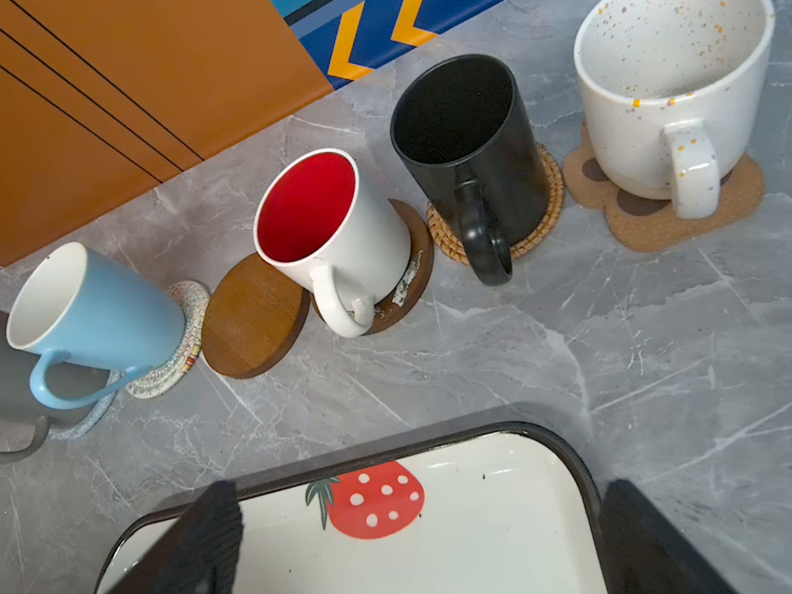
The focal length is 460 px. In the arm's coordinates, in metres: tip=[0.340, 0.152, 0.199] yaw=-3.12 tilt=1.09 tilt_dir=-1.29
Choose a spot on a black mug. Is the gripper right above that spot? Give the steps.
Black mug: pixel (463, 135)
Where the gripper would land: (577, 530)
Gap right in the picture ≈ -0.031 m
Gap up in the picture ≈ 0.225 m
Picture right, in the arm's axes = (cos(yaw), sin(yaw)) = (cos(-3.12), sin(-3.12)) = (-1.000, -0.022)
Picture up, in the arm's axes = (-sin(yaw), cos(yaw)) = (0.022, -1.000)
Move = gap right · picture right + gap up · picture up = -0.031 · (-1.000, -0.022) + 0.225 · (0.022, -1.000) = (0.036, -0.224) m
Goal = tip + move = (0.340, 0.152) + (0.036, -0.224) = (0.376, -0.072) m
Distance to move = √(0.036² + (-0.224)²) = 0.227 m
Lined up (within 0.02 m)? 0.227 ≥ 0.02, so no
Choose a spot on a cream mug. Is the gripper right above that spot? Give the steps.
Cream mug: pixel (673, 43)
Where the gripper would land: (577, 530)
Gap right in the picture ≈ 0.107 m
Gap up in the picture ≈ 0.237 m
Picture right, in the arm's axes = (cos(yaw), sin(yaw)) = (cos(-3.12), sin(-3.12)) = (-1.000, -0.022)
Picture up, in the arm's axes = (-sin(yaw), cos(yaw)) = (0.022, -1.000)
Move = gap right · picture right + gap up · picture up = 0.107 · (-1.000, -0.022) + 0.237 · (0.022, -1.000) = (-0.102, -0.239) m
Goal = tip + move = (0.340, 0.152) + (-0.102, -0.239) = (0.238, -0.087) m
Distance to move = √((-0.102)² + (-0.239)²) = 0.260 m
Lined up (within 0.02 m)? 0.260 ≥ 0.02, so no
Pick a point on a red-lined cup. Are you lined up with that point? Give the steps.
Red-lined cup: pixel (312, 217)
Where the gripper would land: (577, 530)
Gap right in the picture ≈ -0.151 m
Gap up in the picture ≈ 0.189 m
Picture right, in the arm's axes = (cos(yaw), sin(yaw)) = (cos(-3.12), sin(-3.12)) = (-1.000, -0.022)
Picture up, in the arm's axes = (-sin(yaw), cos(yaw)) = (0.022, -1.000)
Move = gap right · picture right + gap up · picture up = -0.151 · (-1.000, -0.022) + 0.189 · (0.022, -1.000) = (0.155, -0.186) m
Goal = tip + move = (0.340, 0.152) + (0.155, -0.186) = (0.495, -0.034) m
Distance to move = √(0.155² + (-0.186)²) = 0.242 m
Lined up (within 0.02 m)? 0.242 ≥ 0.02, so no
